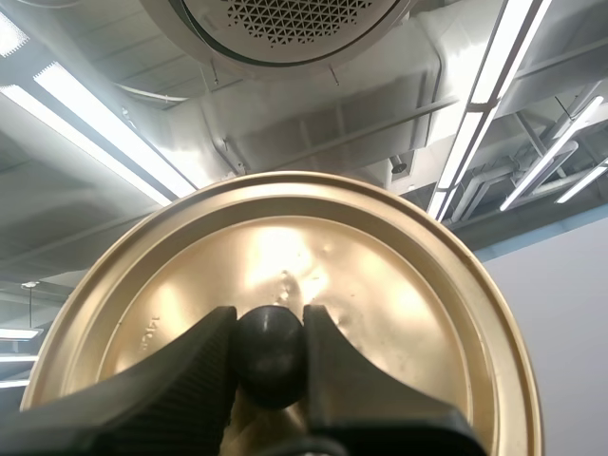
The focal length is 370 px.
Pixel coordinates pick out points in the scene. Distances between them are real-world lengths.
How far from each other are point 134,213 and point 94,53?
2.961ft

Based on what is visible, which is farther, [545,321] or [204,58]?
[204,58]

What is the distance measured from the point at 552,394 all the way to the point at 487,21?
1918 mm

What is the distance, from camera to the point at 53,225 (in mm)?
2188

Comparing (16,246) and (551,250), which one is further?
(16,246)

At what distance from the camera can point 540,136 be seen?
3.37 metres

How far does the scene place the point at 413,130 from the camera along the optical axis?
2.26 meters

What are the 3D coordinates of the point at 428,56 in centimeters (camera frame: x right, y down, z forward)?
(60.0, -86.7, 186.8)

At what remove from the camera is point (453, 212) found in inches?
165.63

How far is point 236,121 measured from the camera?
1.94m

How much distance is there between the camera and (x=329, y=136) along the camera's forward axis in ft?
7.06

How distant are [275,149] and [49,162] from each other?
3.821ft

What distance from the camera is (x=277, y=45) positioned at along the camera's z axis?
126.9 cm

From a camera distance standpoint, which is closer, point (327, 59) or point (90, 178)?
point (327, 59)

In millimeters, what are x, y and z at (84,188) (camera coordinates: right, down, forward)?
(-1242, -209, 2005)

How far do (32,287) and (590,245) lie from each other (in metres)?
4.57

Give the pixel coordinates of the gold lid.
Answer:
(398,286)

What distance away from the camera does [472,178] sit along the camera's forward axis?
11.899 feet
